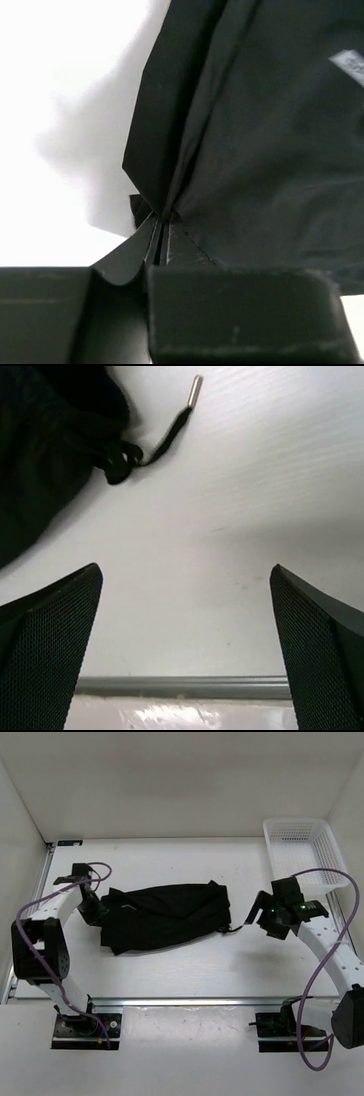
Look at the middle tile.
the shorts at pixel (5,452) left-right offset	15.0 centimetres left.
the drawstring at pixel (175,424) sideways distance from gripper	1.1 centimetres left.
